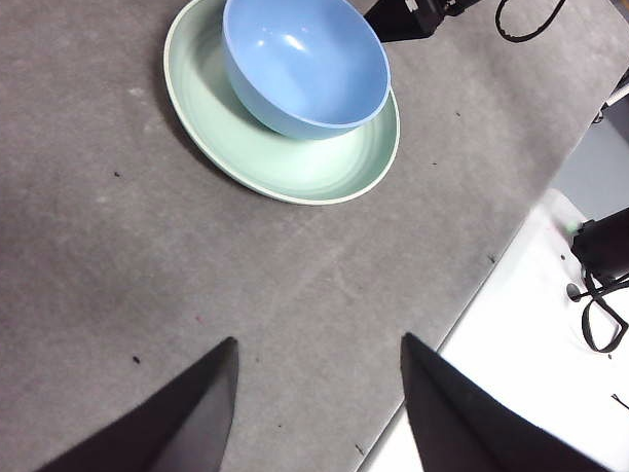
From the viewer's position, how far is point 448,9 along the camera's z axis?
1.350 ft

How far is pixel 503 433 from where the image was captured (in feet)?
0.247

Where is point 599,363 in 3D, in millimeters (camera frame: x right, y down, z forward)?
(281, 126, 458)

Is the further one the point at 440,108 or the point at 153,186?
the point at 440,108

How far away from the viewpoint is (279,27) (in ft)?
1.315

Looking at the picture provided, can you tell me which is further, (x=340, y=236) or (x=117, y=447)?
(x=340, y=236)

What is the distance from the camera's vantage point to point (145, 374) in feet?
0.913

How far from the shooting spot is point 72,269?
280mm

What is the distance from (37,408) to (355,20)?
35.7 centimetres

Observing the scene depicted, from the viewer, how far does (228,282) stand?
321 mm

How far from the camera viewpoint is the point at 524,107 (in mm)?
558

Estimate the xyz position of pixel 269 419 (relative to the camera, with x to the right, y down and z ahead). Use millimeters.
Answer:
(-29, 118, 302)

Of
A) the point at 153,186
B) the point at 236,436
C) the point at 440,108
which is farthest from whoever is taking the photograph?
the point at 440,108

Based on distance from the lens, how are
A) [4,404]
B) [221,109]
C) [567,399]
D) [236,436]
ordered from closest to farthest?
[4,404] < [236,436] < [221,109] < [567,399]

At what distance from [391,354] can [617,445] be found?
257 mm

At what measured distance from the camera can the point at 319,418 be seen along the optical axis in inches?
12.45

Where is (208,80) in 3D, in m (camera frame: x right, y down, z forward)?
(-0.082, -0.120, 0.363)

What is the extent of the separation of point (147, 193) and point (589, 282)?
1.455ft

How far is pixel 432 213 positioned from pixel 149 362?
273 mm

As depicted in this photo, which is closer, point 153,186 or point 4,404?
point 4,404

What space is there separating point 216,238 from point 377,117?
0.194 m

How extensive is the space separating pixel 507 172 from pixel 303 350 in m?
0.313

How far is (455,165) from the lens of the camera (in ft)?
1.538
